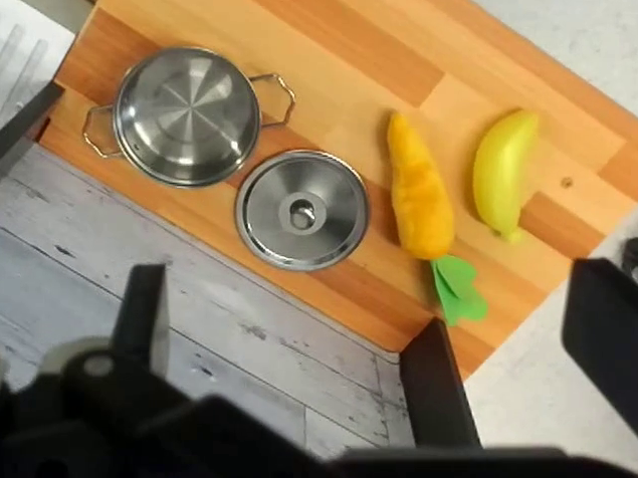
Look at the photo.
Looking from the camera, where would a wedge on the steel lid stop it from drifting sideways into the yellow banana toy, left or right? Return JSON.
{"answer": "right"}
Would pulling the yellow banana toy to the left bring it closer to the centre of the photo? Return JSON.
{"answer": "yes"}
